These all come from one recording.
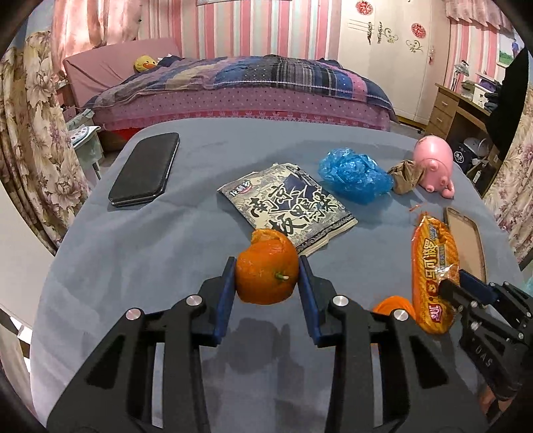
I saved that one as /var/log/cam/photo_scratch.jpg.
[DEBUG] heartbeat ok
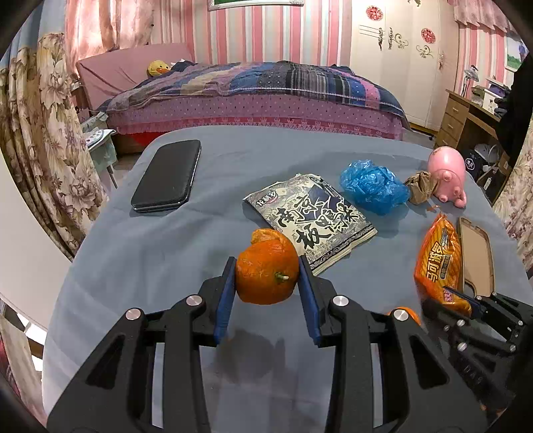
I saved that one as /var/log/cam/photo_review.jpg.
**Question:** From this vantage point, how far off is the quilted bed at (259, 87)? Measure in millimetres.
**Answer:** 970

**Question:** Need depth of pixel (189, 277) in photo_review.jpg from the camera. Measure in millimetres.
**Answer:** 166

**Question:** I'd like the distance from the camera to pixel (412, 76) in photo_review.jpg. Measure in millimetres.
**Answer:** 1599

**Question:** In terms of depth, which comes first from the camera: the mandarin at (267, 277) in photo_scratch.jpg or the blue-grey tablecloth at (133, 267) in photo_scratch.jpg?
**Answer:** mandarin

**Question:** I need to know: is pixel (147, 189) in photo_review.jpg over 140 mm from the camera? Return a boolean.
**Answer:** True

